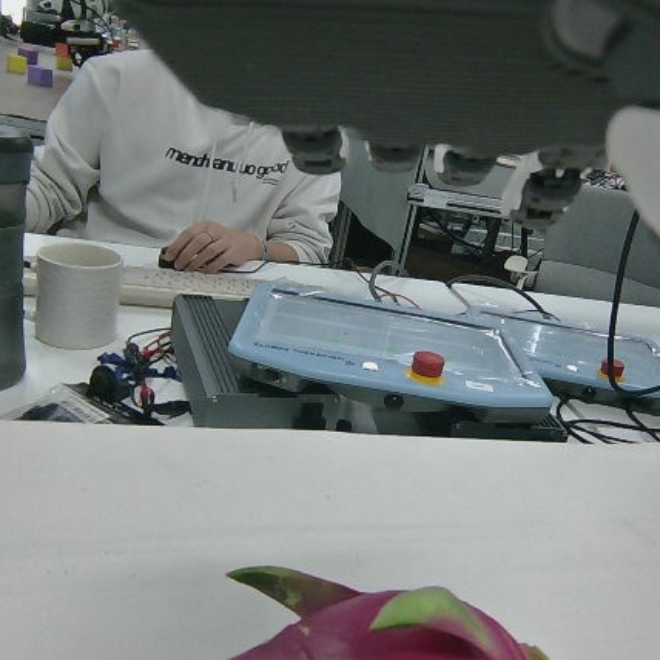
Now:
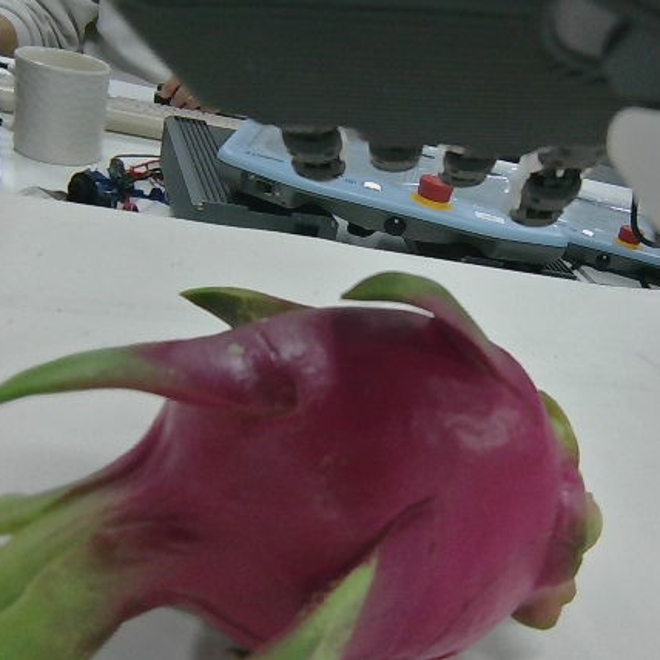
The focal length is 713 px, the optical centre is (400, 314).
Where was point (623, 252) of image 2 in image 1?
[607, 385]
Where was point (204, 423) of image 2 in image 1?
out of view
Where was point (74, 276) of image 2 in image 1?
[116, 511]
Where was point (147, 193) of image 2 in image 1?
[161, 372]
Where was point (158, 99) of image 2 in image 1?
[162, 263]
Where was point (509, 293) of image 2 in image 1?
[503, 468]
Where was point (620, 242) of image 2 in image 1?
[603, 375]
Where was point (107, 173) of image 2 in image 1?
[122, 355]
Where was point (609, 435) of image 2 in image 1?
[604, 623]
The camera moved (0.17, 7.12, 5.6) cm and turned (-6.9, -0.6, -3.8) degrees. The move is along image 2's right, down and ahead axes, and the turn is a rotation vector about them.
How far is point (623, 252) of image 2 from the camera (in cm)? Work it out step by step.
Match in image 1: (607, 385)
Lens distortion: small
Corrected for the turn = (607, 385) rotated by (6.9, 0.6, 3.8) degrees = (612, 313)
Shift in y = 313 - 252 = 61 px
Pixels from centre = 313 - 314 = -1 px
Depth = (focal length × move down - pixels from centre × move ahead) / shift = (713 × 7.12 - (-1) × 5.6) / 61 = (5076.56 - (-5.6)) / 61 = 5082.16 / 61 = 83.3 cm
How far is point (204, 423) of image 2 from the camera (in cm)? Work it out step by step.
Match in image 1: out of view, so can't triangulate
Estimated depth ≈ 16.4 cm
